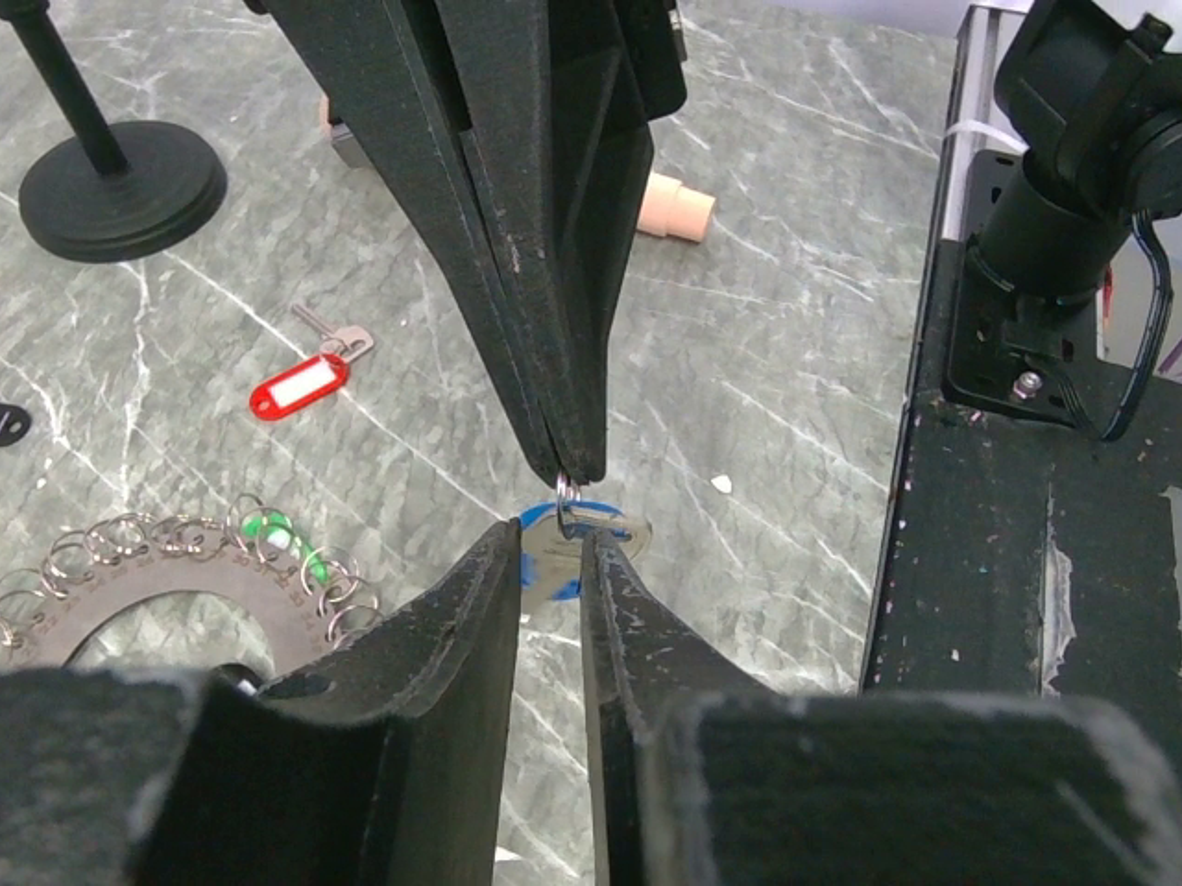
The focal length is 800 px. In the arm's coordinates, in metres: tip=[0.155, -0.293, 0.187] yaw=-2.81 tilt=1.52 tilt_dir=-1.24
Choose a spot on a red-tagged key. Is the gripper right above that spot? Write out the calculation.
Red-tagged key: at (316, 377)
Spot straight below the gripper: (563, 780)
Error right in the image ~ -0.123 m
Error up in the image ~ 0.182 m
Image right, in the arm's axes = (cos(yaw), sin(yaw)) = (cos(-2.81), sin(-2.81)) = (-0.946, -0.326)
Image up, in the arm's axes = (-sin(yaw), cos(yaw)) = (0.326, -0.946)
Move = error right * image right + error up * image up = -0.123 * (-0.946, -0.326) + 0.182 * (0.326, -0.946) = (0.176, -0.132) m
Goal = tip + move = (0.155, -0.293) + (0.176, -0.132) = (0.331, -0.425) m
Length of the move = sqrt(0.176**2 + (-0.132)**2) = 0.220 m
Lined up (within 0.02 m)? 0.220 >= 0.02, so no
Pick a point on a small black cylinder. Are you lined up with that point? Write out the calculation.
Small black cylinder: at (1049, 248)
Spot straight below the gripper: (563, 780)
Error right in the image ~ 0.231 m
Error up in the image ~ 0.232 m
Image right, in the arm's axes = (cos(yaw), sin(yaw)) = (cos(-2.81), sin(-2.81)) = (-0.946, -0.326)
Image up, in the arm's axes = (-sin(yaw), cos(yaw)) = (0.326, -0.946)
Move = error right * image right + error up * image up = 0.231 * (-0.946, -0.326) + 0.232 * (0.326, -0.946) = (-0.143, -0.295) m
Goal = tip + move = (0.155, -0.293) + (-0.143, -0.295) = (0.012, -0.588) m
Length of the move = sqrt((-0.143)**2 + (-0.295)**2) = 0.328 m
Lined up (within 0.02 m)? 0.328 >= 0.02, so no
